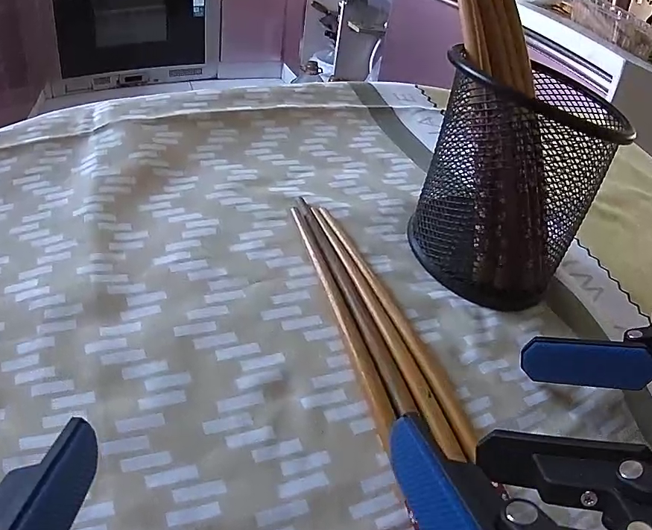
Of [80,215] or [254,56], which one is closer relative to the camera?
[80,215]

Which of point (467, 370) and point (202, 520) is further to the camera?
point (467, 370)

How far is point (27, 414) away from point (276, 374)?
9.0cm

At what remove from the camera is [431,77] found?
1.149 metres

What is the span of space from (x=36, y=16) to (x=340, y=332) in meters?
2.339

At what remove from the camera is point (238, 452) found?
0.442 feet

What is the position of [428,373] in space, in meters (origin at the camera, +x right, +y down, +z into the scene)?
(0.039, 0.039, 0.166)

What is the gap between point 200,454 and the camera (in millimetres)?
131

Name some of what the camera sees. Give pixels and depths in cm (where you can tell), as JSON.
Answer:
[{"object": "black mesh cup", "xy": [516, 189]}, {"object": "patterned tablecloth", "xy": [127, 264], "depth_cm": 18.6}, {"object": "oven", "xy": [133, 11], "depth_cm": 187.3}]

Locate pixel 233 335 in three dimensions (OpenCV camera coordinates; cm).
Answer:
(-3.4, 2.6, 16.9)

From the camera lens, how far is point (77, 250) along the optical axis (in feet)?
0.603

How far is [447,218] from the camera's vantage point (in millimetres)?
203

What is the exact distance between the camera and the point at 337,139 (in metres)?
0.297

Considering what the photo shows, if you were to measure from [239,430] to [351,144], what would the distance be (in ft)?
0.684

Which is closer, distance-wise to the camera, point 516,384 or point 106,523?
point 106,523

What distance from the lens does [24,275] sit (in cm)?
16.9

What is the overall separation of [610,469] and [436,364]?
3.25 inches

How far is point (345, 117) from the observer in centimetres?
31.6
